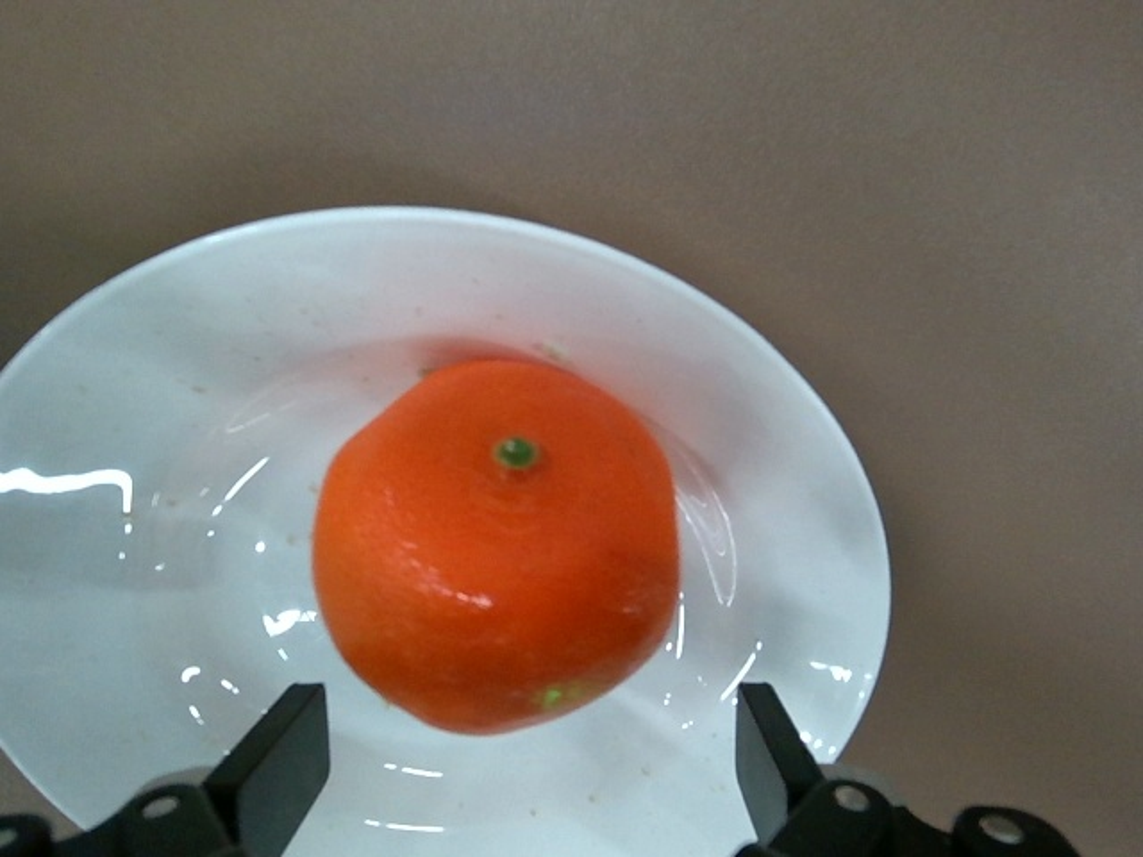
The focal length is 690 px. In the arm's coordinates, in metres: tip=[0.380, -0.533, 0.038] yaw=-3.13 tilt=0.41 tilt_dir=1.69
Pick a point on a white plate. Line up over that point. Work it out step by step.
White plate: pixel (786, 518)
Spot straight below the gripper: (534, 583)
Error right in the image ≈ 0.061 m
Error up in the image ≈ 0.037 m
Image right, in the arm's axes = (cos(yaw), sin(yaw)) = (cos(-3.13), sin(-3.13)) = (-1.000, -0.012)
Image up, in the arm's axes = (-sin(yaw), cos(yaw)) = (0.012, -1.000)
Move = error right × image right + error up × image up = 0.061 × (-1.000, -0.012) + 0.037 × (0.012, -1.000) = (-0.061, -0.038) m
New position = tip + move = (0.380, -0.533) + (-0.061, -0.038) = (0.319, -0.571) m
Length of the move = √((-0.061)² + (-0.038)²) = 0.072 m
Lined up before the move (within 0.02 m)? 0.072 ≥ 0.02, so no
